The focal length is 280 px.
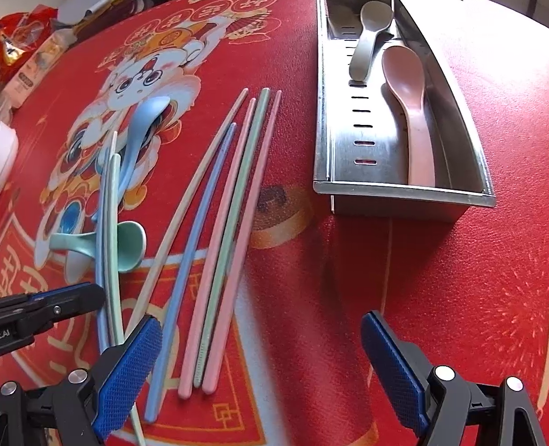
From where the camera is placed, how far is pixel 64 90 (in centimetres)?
37.8

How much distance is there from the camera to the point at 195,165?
206 millimetres

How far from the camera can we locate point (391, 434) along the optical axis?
0.109 meters

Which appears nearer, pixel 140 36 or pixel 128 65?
pixel 128 65

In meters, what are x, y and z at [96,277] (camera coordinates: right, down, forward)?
(-0.128, 0.038, 0.168)

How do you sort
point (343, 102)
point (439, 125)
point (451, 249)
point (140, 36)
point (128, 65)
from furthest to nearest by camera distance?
point (140, 36) > point (128, 65) > point (343, 102) > point (439, 125) > point (451, 249)

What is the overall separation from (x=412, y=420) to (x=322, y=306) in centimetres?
9.0

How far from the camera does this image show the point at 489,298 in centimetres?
12.4

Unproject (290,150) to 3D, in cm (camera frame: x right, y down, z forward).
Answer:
(1.2, -5.2, 19.2)

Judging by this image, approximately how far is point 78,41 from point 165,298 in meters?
0.919

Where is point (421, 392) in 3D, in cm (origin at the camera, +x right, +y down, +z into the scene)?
(4.4, 4.8, 6.1)

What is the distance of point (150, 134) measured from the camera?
0.236m

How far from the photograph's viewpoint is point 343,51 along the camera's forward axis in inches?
8.89

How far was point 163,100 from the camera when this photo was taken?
0.771 ft

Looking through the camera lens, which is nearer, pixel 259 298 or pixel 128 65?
pixel 259 298

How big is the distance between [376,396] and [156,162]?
235 millimetres

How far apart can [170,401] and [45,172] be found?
1.100ft

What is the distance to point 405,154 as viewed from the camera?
0.561 feet

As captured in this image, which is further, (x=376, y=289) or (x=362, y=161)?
(x=362, y=161)

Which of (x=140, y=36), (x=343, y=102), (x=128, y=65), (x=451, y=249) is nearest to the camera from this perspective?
(x=451, y=249)

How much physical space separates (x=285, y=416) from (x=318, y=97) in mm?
183

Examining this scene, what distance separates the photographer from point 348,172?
174mm

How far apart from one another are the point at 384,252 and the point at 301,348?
2.83 inches
